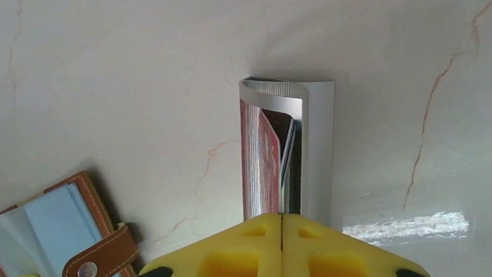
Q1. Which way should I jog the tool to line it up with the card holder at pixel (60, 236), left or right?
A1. Pretty sure it's left.

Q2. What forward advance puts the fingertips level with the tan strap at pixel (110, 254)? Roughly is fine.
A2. About 8 centimeters, forward only.

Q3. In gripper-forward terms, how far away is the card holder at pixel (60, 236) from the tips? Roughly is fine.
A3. It's 11 centimeters.

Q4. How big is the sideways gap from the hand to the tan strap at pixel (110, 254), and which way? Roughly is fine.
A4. It's 10 centimeters to the left.

